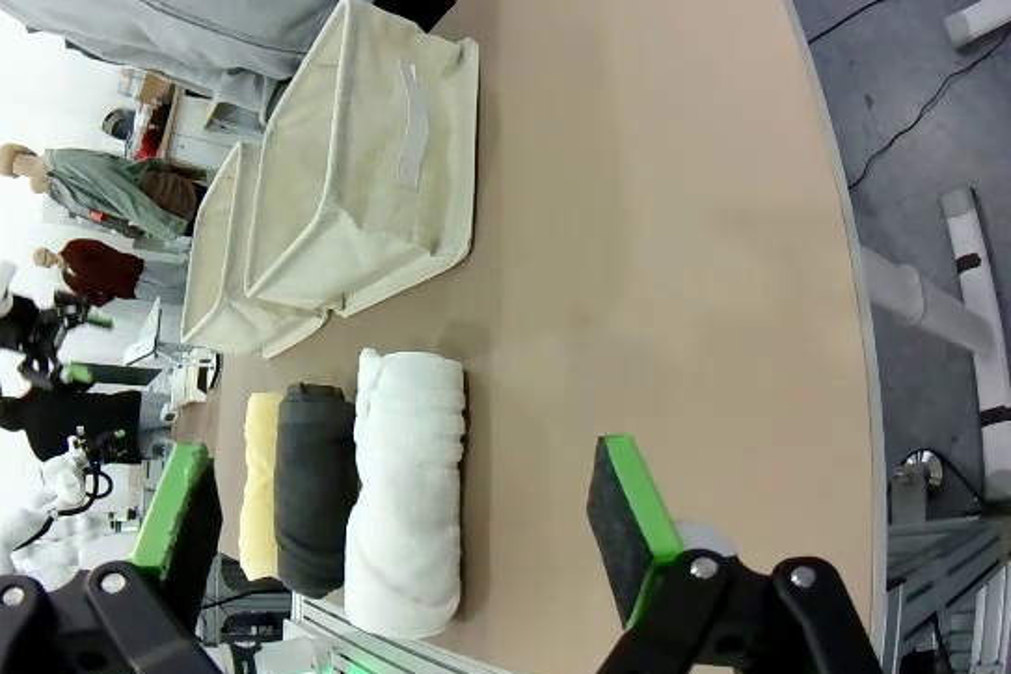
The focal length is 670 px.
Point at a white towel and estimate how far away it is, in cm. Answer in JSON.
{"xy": [404, 520], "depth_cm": 45.4}
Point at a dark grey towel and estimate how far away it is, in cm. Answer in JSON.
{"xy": [313, 464], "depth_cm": 63.2}
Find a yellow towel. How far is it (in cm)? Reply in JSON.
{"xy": [256, 537], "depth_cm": 74.8}
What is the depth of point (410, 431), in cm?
47.8
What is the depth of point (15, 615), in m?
0.078
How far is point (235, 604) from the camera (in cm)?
193.9
